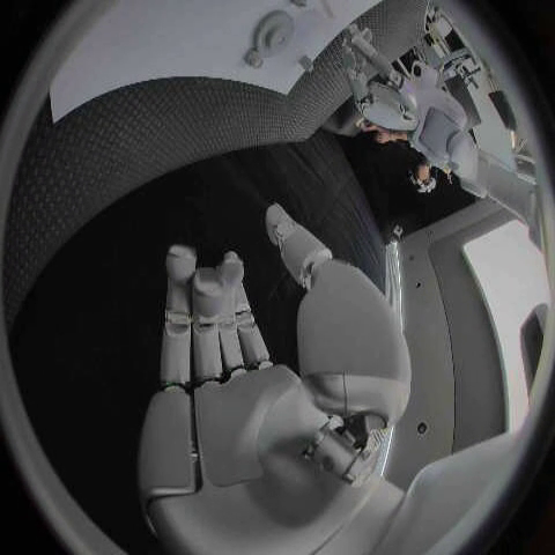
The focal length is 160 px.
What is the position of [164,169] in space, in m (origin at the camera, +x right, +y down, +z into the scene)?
(-0.190, -0.150, 0.207)

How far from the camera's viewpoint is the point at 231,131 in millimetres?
266

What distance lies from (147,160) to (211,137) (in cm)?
12.6

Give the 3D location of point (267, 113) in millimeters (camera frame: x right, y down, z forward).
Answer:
(-14, -309, 291)

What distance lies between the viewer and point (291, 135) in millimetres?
509

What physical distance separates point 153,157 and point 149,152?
0.01 meters

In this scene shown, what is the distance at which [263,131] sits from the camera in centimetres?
35.1

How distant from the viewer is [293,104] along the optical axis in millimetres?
315

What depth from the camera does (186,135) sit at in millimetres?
188

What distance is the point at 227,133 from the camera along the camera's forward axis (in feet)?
0.86

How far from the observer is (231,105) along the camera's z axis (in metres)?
0.20

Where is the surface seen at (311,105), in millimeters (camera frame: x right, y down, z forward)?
(120, -436, 372)

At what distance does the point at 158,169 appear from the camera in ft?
0.64

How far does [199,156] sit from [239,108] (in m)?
0.11

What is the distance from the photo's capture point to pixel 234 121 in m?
0.24
